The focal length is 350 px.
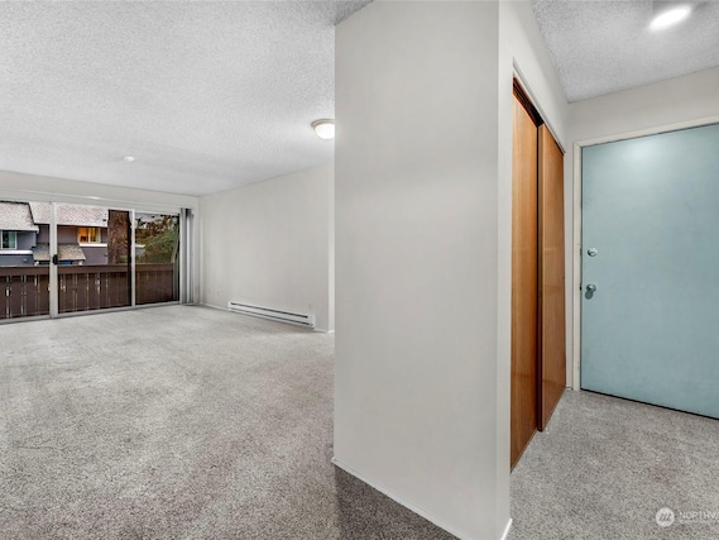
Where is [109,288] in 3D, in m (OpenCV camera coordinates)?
(-5.02, 0.38, 6.73)

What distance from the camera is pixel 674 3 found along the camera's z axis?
185 centimetres

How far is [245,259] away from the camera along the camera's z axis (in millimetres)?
6562

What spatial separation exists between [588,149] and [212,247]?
6763mm

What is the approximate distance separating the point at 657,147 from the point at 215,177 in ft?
18.6

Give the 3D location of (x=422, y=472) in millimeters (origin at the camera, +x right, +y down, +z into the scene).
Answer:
(279, 905, 1565)

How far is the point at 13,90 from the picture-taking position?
8.50ft

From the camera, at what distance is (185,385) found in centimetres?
298

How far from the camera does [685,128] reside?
8.44 feet

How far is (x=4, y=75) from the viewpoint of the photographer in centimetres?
237

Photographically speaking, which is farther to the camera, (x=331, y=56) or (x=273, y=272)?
(x=273, y=272)

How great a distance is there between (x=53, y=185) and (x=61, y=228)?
78 centimetres

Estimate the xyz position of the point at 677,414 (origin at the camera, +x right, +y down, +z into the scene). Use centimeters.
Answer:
(228, 104, 260)

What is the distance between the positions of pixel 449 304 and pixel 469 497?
780 millimetres

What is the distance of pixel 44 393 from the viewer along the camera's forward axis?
2.72m

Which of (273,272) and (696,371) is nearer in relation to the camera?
(696,371)

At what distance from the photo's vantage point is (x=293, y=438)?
217cm

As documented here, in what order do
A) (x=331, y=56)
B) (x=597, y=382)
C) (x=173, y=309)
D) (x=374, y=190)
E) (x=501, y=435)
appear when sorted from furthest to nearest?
(x=173, y=309) > (x=597, y=382) > (x=331, y=56) > (x=374, y=190) > (x=501, y=435)

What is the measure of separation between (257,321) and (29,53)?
14.3 ft

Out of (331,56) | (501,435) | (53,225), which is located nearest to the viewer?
(501,435)

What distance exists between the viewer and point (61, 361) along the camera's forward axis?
3.58 m

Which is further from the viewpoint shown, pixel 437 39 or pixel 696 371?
pixel 696 371

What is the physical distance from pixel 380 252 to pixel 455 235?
39 centimetres
